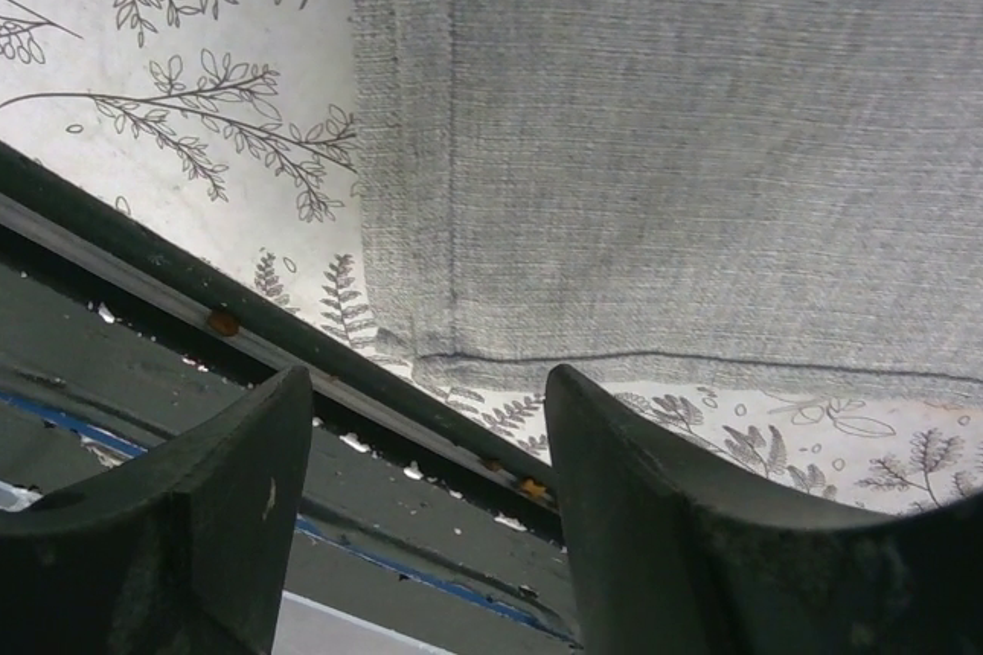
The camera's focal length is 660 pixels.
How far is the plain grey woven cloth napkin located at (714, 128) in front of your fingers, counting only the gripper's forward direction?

The plain grey woven cloth napkin is 0.033m ahead.

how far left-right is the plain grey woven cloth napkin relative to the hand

It's 0.060m to the right.

